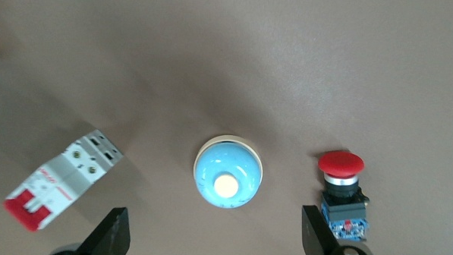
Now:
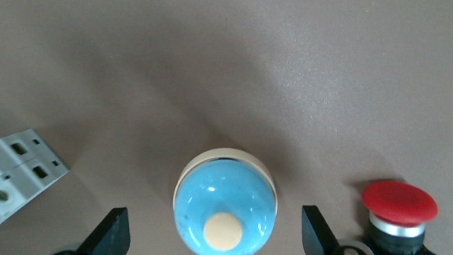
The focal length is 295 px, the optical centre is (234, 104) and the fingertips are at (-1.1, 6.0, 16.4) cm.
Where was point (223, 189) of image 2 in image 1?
[226, 160]
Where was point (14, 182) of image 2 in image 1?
[97, 161]
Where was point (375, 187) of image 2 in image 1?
[328, 156]
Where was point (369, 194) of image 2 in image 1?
[323, 161]
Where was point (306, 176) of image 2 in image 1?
[282, 151]
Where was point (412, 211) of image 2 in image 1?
[347, 168]
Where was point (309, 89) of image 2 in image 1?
[280, 92]
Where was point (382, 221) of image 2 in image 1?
[331, 177]
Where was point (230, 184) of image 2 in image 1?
[230, 158]
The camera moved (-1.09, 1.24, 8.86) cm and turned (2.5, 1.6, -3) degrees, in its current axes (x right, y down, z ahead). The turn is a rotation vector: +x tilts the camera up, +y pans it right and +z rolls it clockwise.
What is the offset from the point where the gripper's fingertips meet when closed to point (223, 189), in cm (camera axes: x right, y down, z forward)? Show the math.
In image 1: (226, 160)
Lens distortion: small
Corrected for the turn = (226, 160) rotated by (-2.5, -1.6, 3) degrees = (214, 173)
Disparity in y = 173 - 189 = -16 px
Pixels from centre = 173 - 104 = 69 px
Depth = (focal length * move down - pixels from centre * move ahead) / disparity = (295 * 1.24 - 69 * 8.86) / (-16) = (365.8 - 611.34) / (-16) = -245.54 / (-16) = 15.3 cm
Right of the camera = (x - centre x) * depth / focal length = (223 - 234) * 15.3 / 295 = -0.6 cm
Down from the camera = (y - centre y) * depth / focal length = (189 - 104) * 15.3 / 295 = 4.4 cm
Offset = (right, down, depth) - fingertips = (-0.6, 4.4, 15.3) - (-1.1, 6.0, 16.4) = (0.5, -1.6, -1.1) cm
Would the fingertips close on that exact spot? maybe
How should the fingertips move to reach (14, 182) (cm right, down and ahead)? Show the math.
In image 1: (97, 161)
Lens distortion: small
Corrected for the turn = (97, 161) rotated by (-2.5, -1.6, 3) degrees = (82, 168)
Disparity in x = 82 - 14 = 68 px
Pixels from centre = 82 - 234 = -152 px
Depth = (focal length * move right - pixels from centre * move ahead) / disparity = (295 * (-1.09) - (-152) * 8.86) / 68 = (-321.55 - (-1346.72)) / 68 = 1025.17 / 68 = 15.1 cm
Right of the camera ≈ -11.4 cm
Down from the camera ≈ 4.1 cm
Offset = (right, down, depth) - fingertips = (-11.4, 4.1, 15.1) - (-1.1, 6.0, 16.4) = (-10.3, -1.9, -1.3) cm
Would the fingertips close on that exact spot? no
